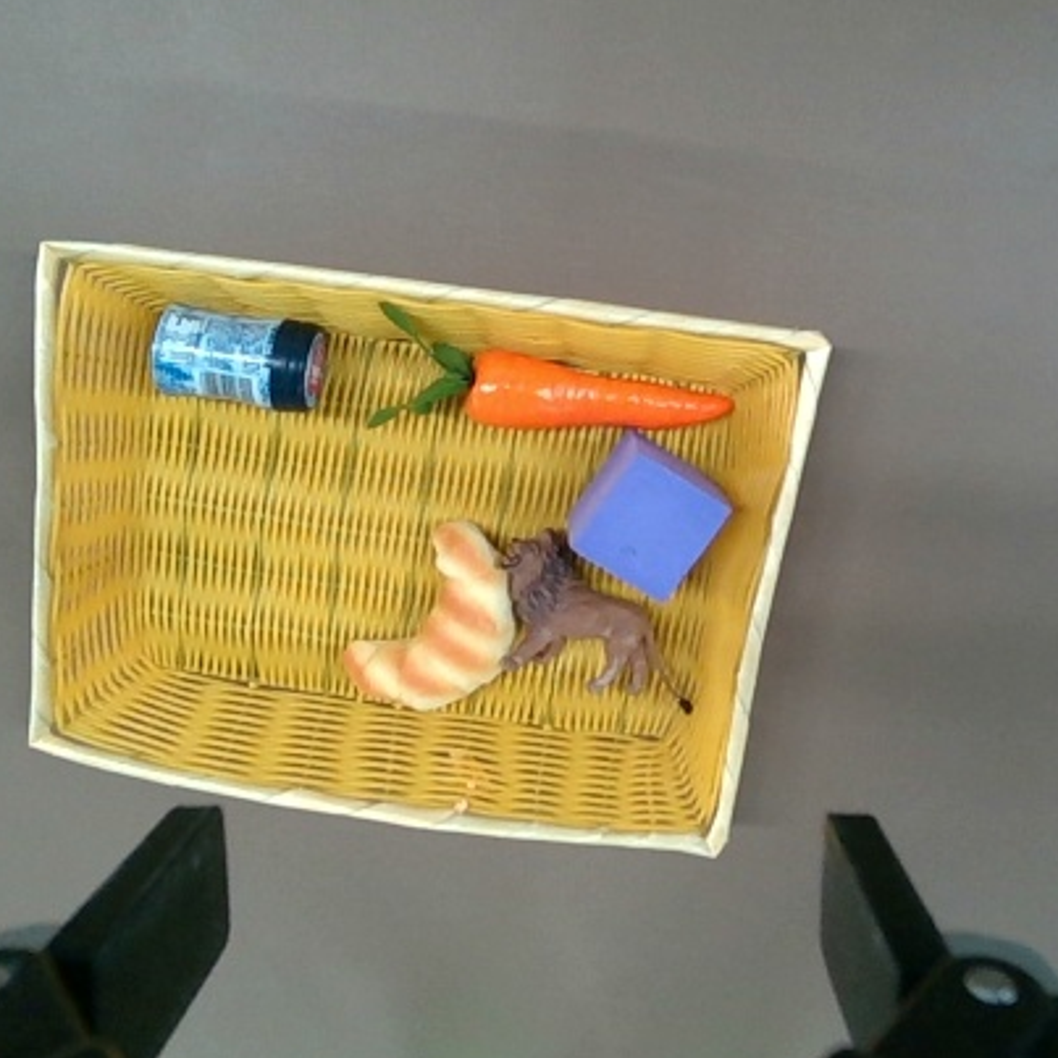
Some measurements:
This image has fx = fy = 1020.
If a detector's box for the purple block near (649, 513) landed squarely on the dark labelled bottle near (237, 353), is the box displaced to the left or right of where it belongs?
Left.
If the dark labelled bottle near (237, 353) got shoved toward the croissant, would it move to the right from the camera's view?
Yes.
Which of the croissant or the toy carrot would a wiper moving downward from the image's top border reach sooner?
The toy carrot.
